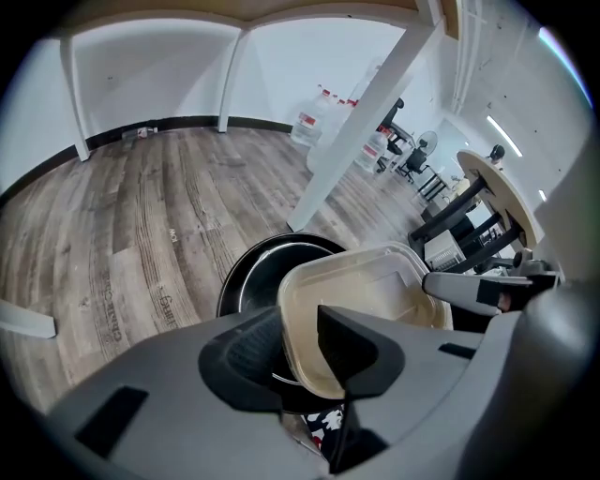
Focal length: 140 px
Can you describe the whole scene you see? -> Your gripper is at a shallow beige tray, over a round dark bin-like container on a wood-look floor. White table legs stand nearby, with large clear bottles by the white wall behind them. Further off to the right are another table, a fan and other furniture under ceiling lights.
What's the difference between how far the spot at pixel (368,168) is and how far the spot at pixel (257,191) is from the camera? Tell me briefly. -> Roughly 106.7 cm.
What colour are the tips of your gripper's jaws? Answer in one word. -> Black
The bin seen at (258,273) closer than the spot at pixel (187,239)? True or false? -> True.
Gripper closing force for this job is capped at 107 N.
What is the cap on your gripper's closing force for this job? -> The closing force is capped at 107 N.
Could you estimate how far the spot at pixel (237,150) is from the camera? Answer in a sentence. -> Its depth is about 74.9 cm.
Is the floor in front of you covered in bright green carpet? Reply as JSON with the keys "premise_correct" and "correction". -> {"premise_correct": false, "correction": "The floor is not green carpet; it has greyish-brown wood-look planks."}
is the spot at pixel (199,234) behind the spot at pixel (395,132) depth-wise
True or false? -> False.
